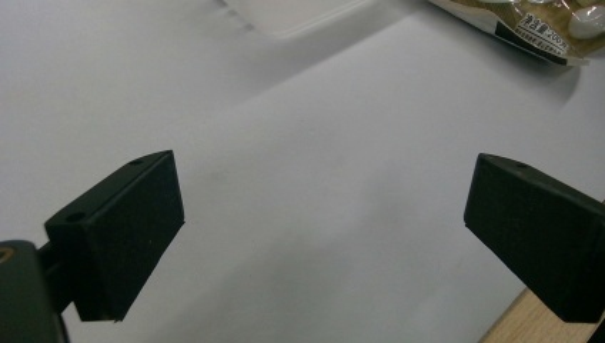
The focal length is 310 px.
<question>Give me the depth of the spot at (x=414, y=120). Give it in millimeters. Number only.</question>
<answer>185</answer>
<question>Measured from the camera, is the spot at (x=356, y=243) farther than the spot at (x=26, y=140)?</question>
<answer>Nope.</answer>
<question>Which lies at the greater depth: the spot at (x=174, y=197) or the spot at (x=180, y=30)?</question>
<answer>spot at (x=180, y=30)</answer>
<question>depth from camera for the spot at (x=239, y=322)
Give it in millimeters. Number only.</question>
<answer>124</answer>
<question>Based on this photo, what's the distance between the spot at (x=174, y=197) and the spot at (x=26, y=140), in millimeters? Number only.</question>
<answer>144</answer>
<question>Find the distance between the spot at (x=331, y=243) and the camera. Give it in millimeters. Number only.</question>
<answer>142</answer>
